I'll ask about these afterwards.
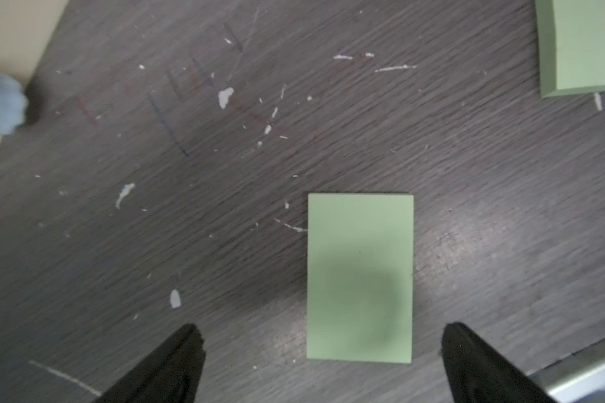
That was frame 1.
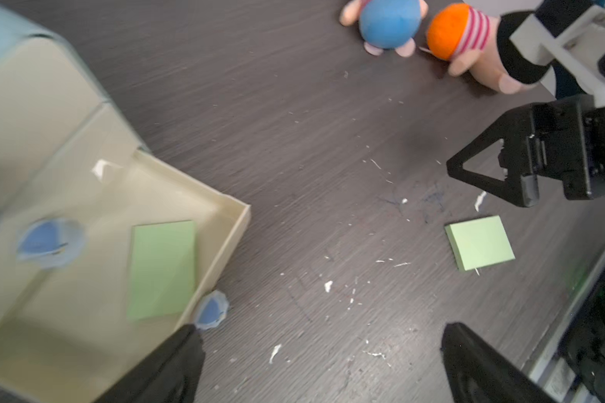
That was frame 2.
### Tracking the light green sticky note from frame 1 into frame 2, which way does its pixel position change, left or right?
left

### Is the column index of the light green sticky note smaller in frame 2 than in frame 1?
yes

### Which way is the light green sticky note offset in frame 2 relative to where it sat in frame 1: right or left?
left

